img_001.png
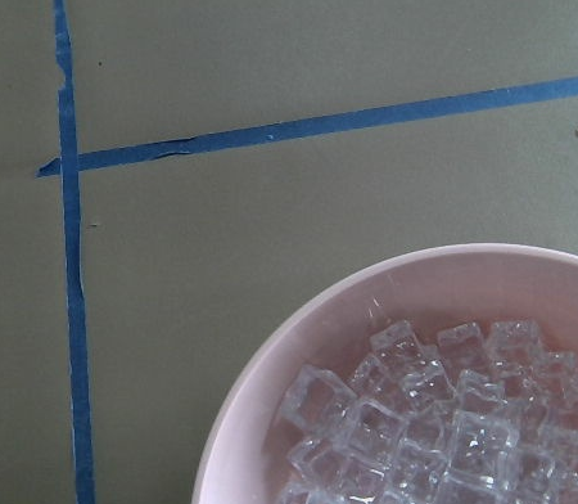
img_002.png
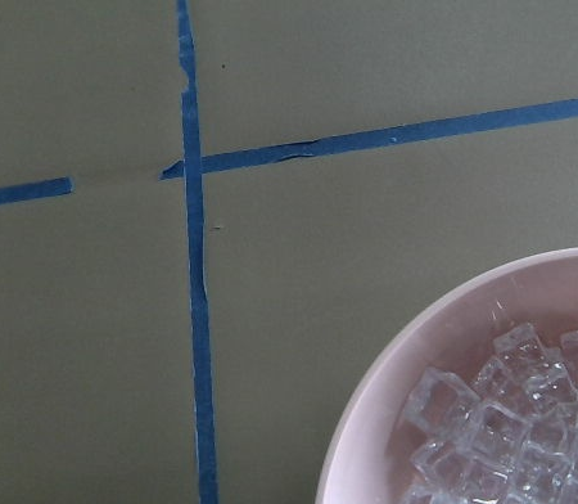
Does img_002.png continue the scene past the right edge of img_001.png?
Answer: no
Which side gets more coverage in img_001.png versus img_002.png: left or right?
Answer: right
